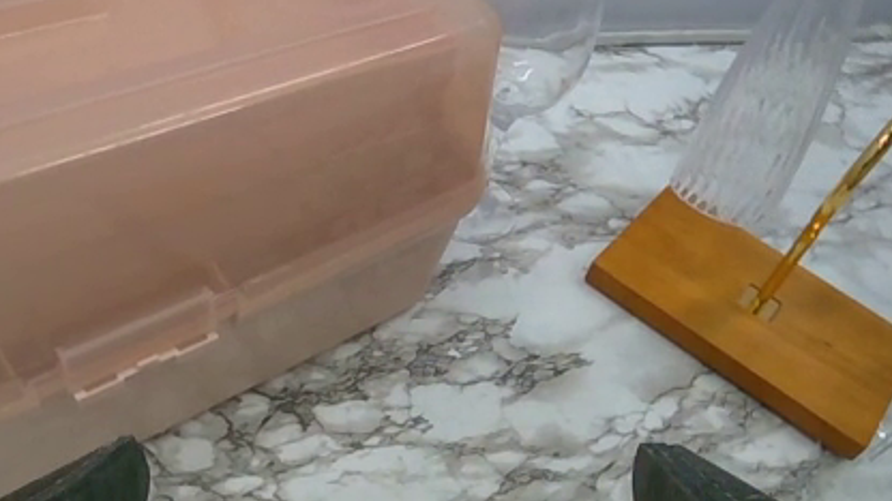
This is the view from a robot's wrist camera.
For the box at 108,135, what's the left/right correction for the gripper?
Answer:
10.9 cm left.
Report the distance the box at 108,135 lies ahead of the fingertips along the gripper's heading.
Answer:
17.4 cm along the approach axis.
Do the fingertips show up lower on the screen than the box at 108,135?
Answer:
Yes.
